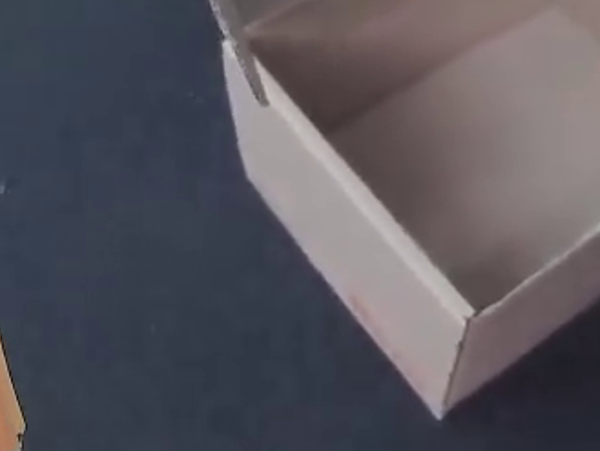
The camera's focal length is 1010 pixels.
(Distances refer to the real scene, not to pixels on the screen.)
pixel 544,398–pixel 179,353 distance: 13.8 cm
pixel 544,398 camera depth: 36.4 cm
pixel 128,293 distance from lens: 39.0 cm
